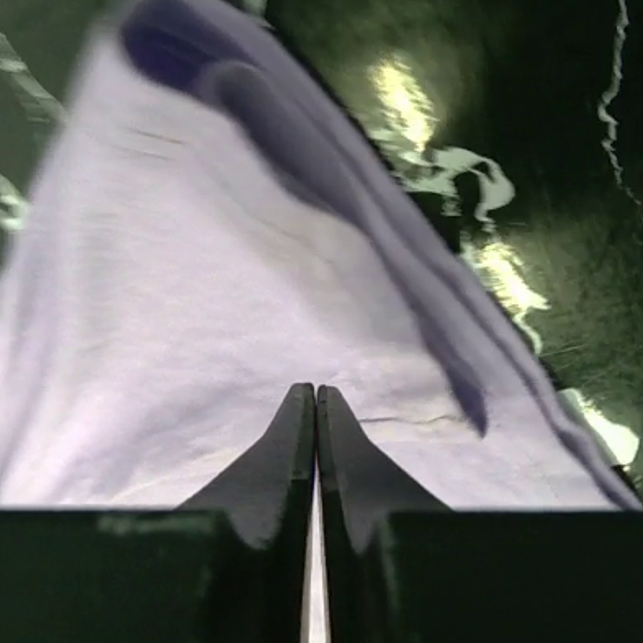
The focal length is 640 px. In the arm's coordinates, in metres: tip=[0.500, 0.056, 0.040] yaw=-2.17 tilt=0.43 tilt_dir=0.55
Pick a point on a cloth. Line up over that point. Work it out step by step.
Cloth: at (220, 249)
Going straight down, the gripper lands at: (349, 335)
Error right in the image ≈ -0.035 m
Error up in the image ≈ 0.019 m
Image right, in the arm's axes = (cos(yaw), sin(yaw)) = (cos(-2.17), sin(-2.17)) = (-0.564, -0.826)
Image up, in the arm's axes = (-sin(yaw), cos(yaw)) = (0.826, -0.564)
Move = error right × image right + error up × image up = -0.035 × (-0.564, -0.826) + 0.019 × (0.826, -0.564) = (0.035, 0.018) m
Goal = tip + move = (0.500, 0.056) + (0.035, 0.018) = (0.535, 0.074) m
Length of the move = √(0.035² + 0.018²) = 0.039 m
Lined up before the move (within 0.02 m)? 0.039 ≥ 0.02, so no
